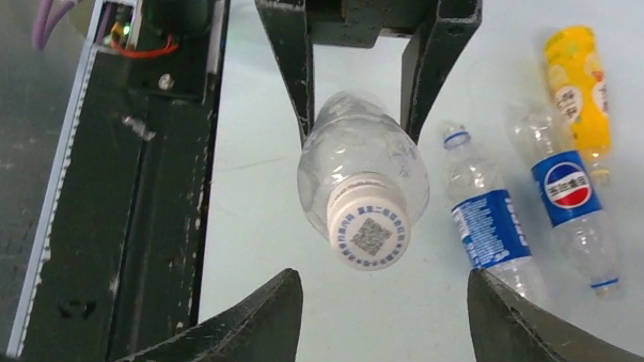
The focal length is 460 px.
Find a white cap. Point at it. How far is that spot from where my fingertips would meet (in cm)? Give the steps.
Where the fingertips would meet: at (382, 278), depth ≈ 14.9 cm
White cap: at (366, 205), depth ≈ 15.9 cm
Forward = object depth − fingertip depth = 15.9 − 14.9 = 1.0 cm
Right of the fingertips ≈ -0.6 cm
Down from the fingertips ≈ -2.4 cm
Total distance = √(forward² + right² + down²) = √(1.0² + (-0.6)² + (-2.4)²) = 2.7 cm
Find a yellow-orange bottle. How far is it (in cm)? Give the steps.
Location: (571, 50)
Opposite edges: (567, 28), (592, 178)
Apparent size = √((592 − 567)² + (178 − 28)²) = 152 px
True size ≈ 20.1 cm
Distance from the camera = focal length × true size ÷ apparent size = 460 × 20.1 ÷ 152 = 60.8 cm
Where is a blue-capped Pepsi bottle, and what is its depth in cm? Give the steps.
Location: (539, 131)
Opposite edges: (529, 110), (612, 295)
Apparent size = √((612 − 529)² + (295 − 110)²) = 203 px
True size ≈ 24.0 cm
Distance from the camera = focal length × true size ÷ apparent size = 460 × 24.0 ÷ 203 = 54.4 cm
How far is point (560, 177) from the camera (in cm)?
52.1
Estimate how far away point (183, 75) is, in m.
0.477
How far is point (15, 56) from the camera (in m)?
0.437
